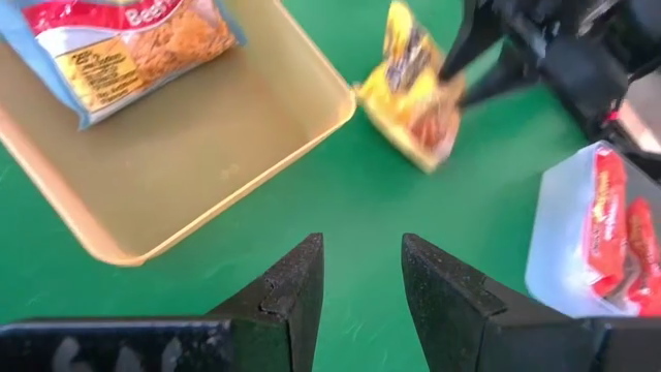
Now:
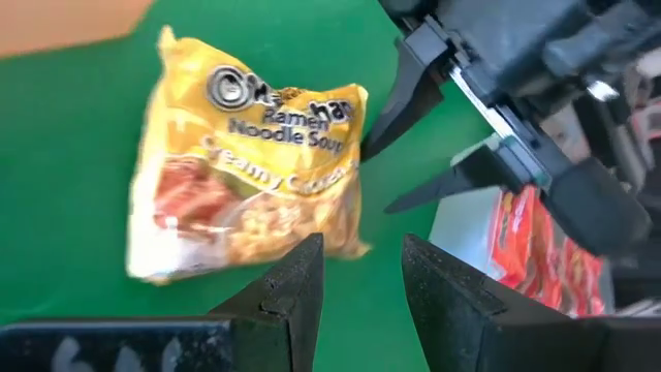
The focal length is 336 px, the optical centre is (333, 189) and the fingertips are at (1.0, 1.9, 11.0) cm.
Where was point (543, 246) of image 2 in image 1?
[644, 245]
